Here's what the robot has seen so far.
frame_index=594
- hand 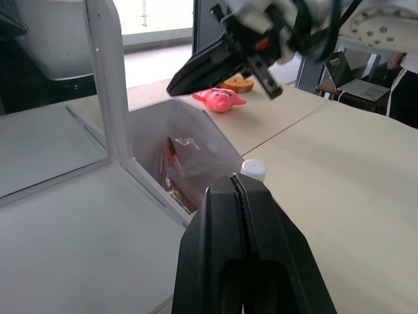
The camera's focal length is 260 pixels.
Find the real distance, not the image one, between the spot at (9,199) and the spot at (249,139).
40.1 centimeters
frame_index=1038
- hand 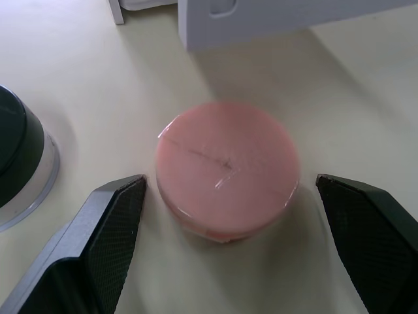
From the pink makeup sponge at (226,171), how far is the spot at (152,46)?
9.1 centimeters
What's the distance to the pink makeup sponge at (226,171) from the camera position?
8.5 centimeters
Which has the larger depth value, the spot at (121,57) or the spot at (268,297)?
the spot at (121,57)
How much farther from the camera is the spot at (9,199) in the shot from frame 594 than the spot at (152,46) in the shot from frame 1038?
3.9 centimeters
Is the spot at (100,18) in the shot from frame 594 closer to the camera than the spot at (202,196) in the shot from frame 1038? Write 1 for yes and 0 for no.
0
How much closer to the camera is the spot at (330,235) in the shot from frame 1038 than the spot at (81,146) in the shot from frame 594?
10.3 centimeters
